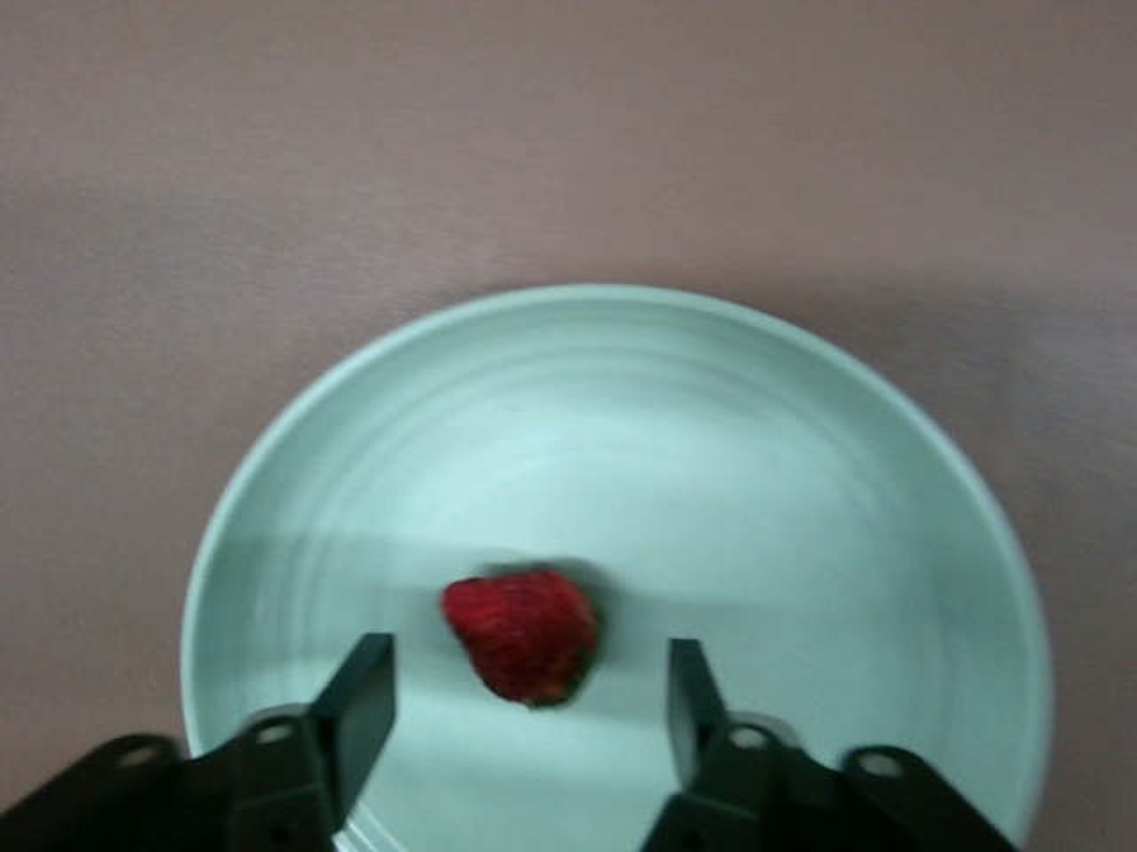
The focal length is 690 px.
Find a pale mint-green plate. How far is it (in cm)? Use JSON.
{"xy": [764, 506], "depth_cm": 17.1}
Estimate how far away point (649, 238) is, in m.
0.17
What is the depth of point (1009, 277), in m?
0.16
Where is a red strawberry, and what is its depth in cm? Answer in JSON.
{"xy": [526, 629], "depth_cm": 16.5}
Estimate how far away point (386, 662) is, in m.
0.15
